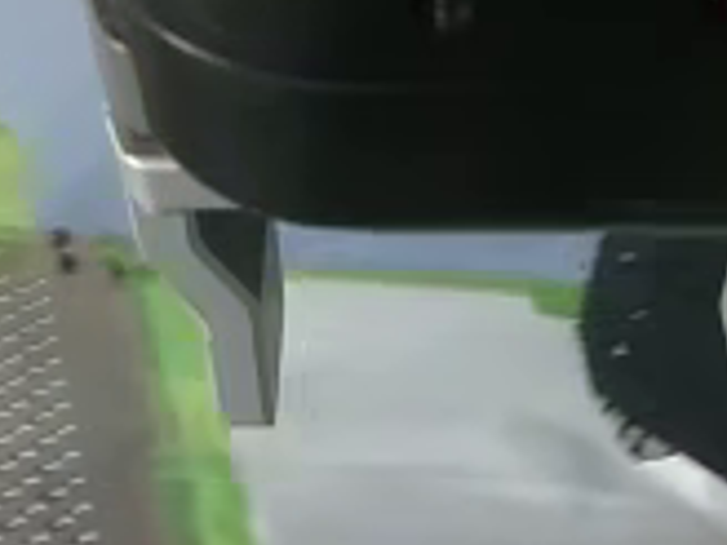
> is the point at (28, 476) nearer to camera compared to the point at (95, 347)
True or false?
True.
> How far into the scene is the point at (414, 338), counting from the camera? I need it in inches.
Approx. 32.8 inches.
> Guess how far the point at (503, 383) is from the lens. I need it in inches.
Approx. 32.5 inches.
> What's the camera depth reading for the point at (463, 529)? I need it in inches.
Approx. 26.9 inches.
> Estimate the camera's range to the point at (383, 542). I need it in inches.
Approx. 25.6 inches.
